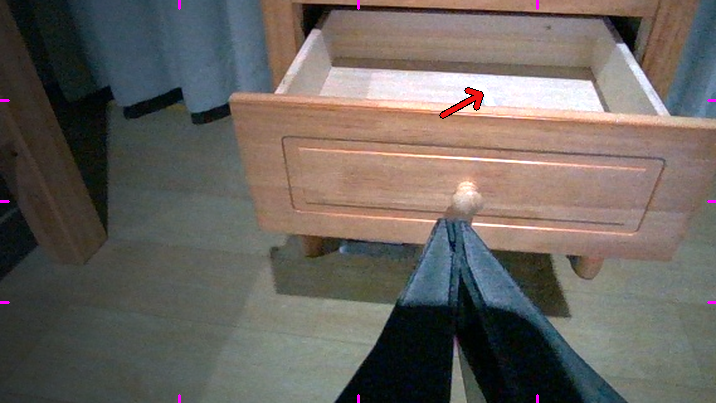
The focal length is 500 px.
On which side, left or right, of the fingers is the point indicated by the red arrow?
The point indicated by the red arrow? right.
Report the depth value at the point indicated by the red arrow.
I'd say 533 millimeters.
